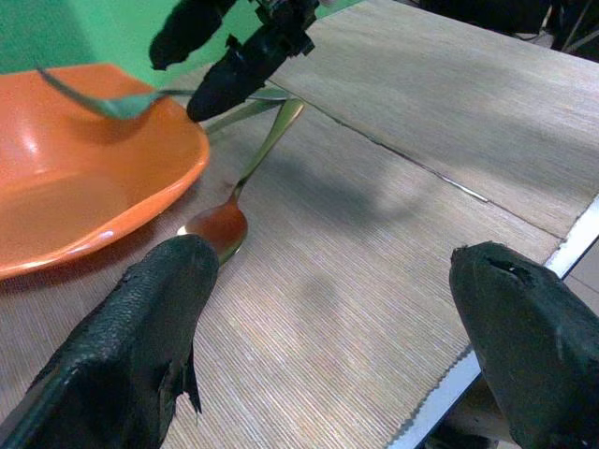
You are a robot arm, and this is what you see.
Prompt: Need depth of point (522, 153) from the camera. Report lengths in inches.
Response: ~11.5 in.

Prompt: Is point (367, 276) more remote from the camera than point (407, 67)? (yes/no)
Response: No.

Prompt: Say which is more distant from the camera: point (432, 263) or point (360, 29).
Response: Point (360, 29).

